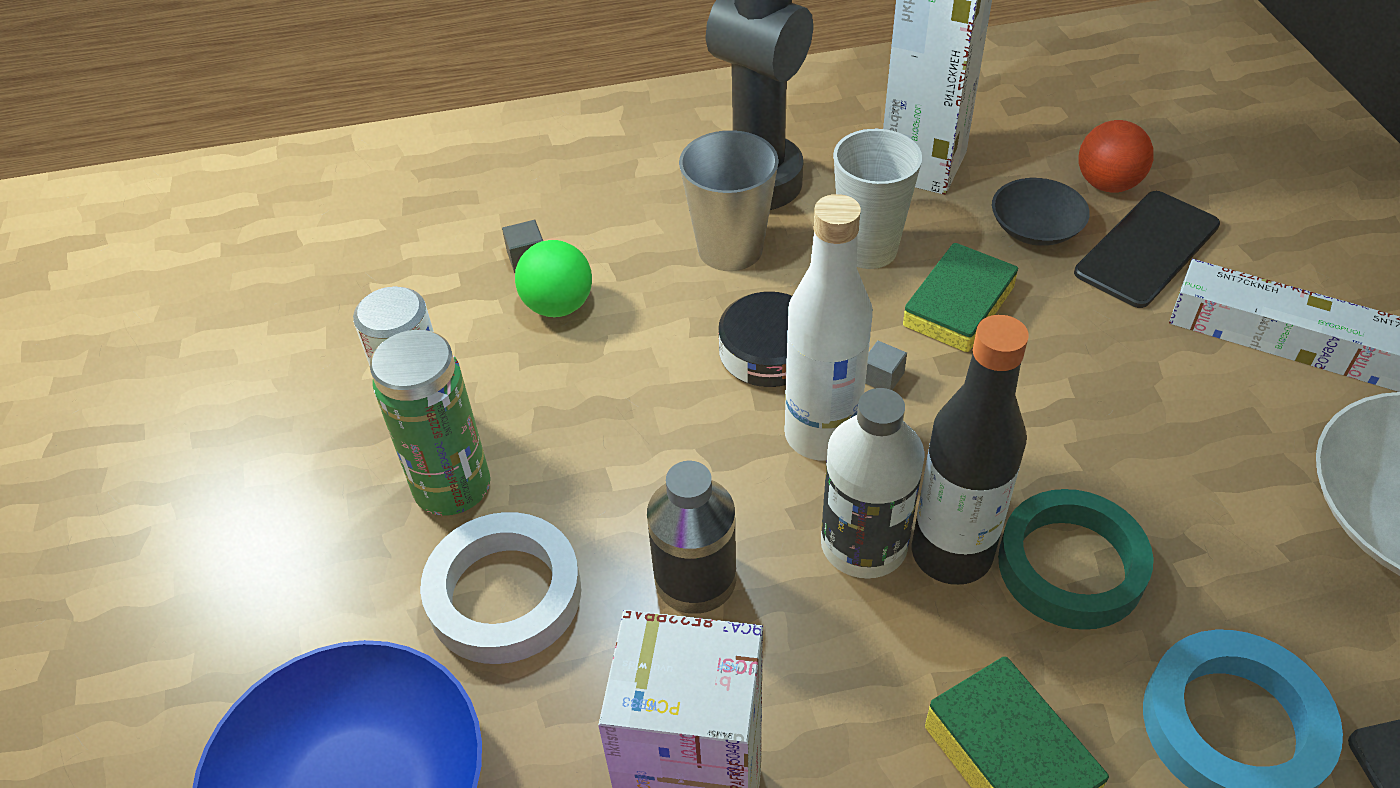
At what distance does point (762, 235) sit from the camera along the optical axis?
1.058m

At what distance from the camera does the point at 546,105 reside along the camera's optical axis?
124.9cm

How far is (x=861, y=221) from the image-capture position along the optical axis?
1023 mm

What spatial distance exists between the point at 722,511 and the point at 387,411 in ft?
0.793

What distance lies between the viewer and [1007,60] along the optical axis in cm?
127.4

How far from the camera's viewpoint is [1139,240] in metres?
1.070

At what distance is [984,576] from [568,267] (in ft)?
1.384

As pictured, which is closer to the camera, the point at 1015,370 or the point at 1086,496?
the point at 1015,370

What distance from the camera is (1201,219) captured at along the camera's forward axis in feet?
3.562

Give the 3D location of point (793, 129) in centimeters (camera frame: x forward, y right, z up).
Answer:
(120.8, 9.6, 27.0)

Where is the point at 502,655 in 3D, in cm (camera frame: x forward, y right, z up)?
(81.5, -13.6, -18.0)

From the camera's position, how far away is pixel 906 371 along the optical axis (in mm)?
988

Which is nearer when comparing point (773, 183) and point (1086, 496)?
point (1086, 496)

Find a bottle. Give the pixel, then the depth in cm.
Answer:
[973, 460], 74.6 cm

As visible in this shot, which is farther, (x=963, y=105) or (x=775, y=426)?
(x=963, y=105)

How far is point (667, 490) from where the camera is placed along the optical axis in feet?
2.536

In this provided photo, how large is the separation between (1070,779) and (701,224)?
545mm

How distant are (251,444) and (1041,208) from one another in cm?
73.2
